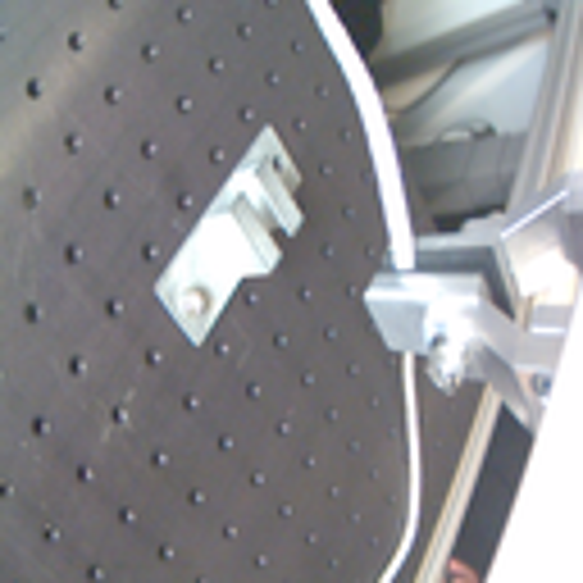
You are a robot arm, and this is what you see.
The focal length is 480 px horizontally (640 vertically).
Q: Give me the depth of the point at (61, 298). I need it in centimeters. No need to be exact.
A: 18 cm.
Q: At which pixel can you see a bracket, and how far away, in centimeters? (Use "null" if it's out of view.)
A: (234, 234), 21 cm
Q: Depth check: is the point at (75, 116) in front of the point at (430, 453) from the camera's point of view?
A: Yes.
